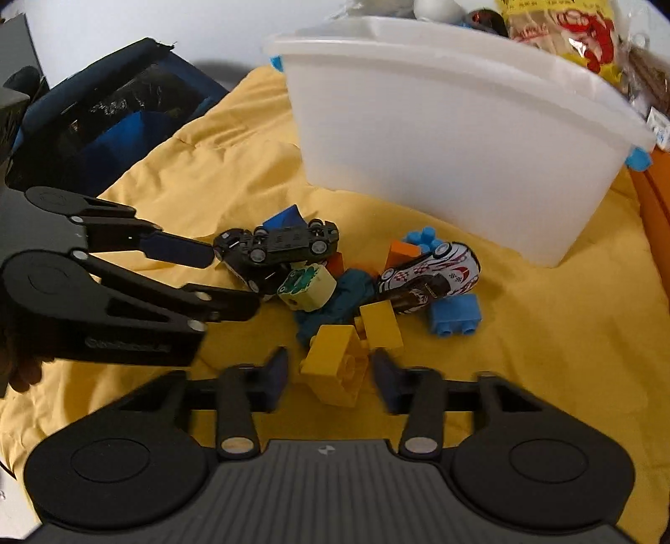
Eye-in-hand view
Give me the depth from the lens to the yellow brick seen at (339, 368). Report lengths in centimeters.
Roughly 13.6 centimeters.
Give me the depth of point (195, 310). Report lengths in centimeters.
Roughly 13.3 centimeters.
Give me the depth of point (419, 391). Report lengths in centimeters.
Roughly 8.0 centimeters.
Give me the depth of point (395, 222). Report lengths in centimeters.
Roughly 23.6 centimeters.
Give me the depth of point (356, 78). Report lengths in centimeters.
Roughly 16.9 centimeters.
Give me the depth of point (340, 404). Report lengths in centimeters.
Roughly 16.1 centimeters.
